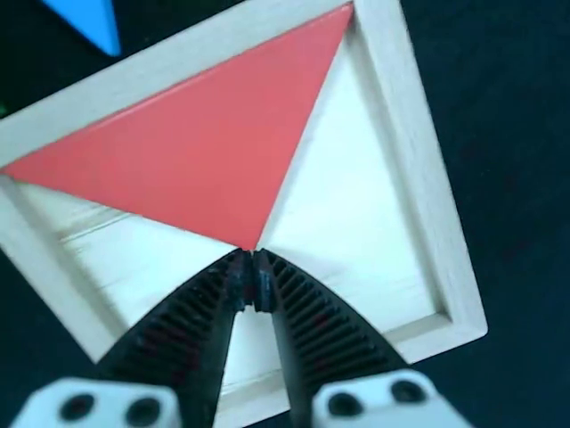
The spot at pixel [500, 231] has a depth from the camera of 0.139 metres.
Measured from the camera, the spot at pixel [394, 205] is 0.130 metres away.
Comparing the spot at pixel [236, 365] with the spot at pixel [244, 33], the nearer to the camera is the spot at pixel [244, 33].
From the camera's viewpoint, the farther of the spot at pixel [518, 276] and the spot at pixel [559, 106] is the spot at pixel [518, 276].
The depth of the spot at pixel [88, 76] is 0.108 metres.
